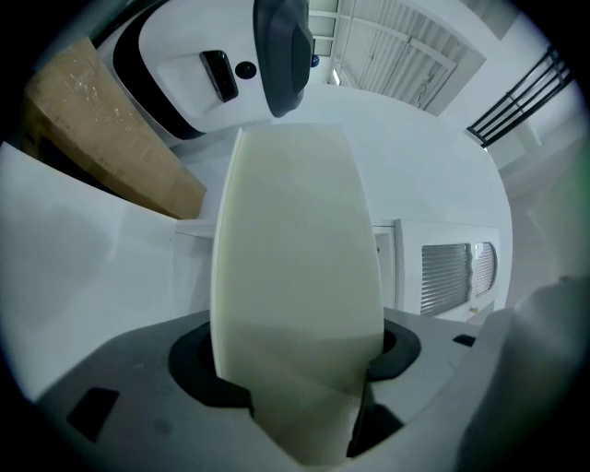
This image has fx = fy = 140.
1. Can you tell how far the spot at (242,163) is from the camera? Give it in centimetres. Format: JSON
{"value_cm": 9.5}
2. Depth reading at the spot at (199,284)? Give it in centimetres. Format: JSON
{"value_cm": 33.2}
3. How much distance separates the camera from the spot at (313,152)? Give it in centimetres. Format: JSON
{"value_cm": 9.7}
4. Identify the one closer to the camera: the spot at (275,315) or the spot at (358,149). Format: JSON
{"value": "spot at (275,315)"}
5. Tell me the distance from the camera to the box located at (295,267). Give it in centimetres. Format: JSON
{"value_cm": 7.4}
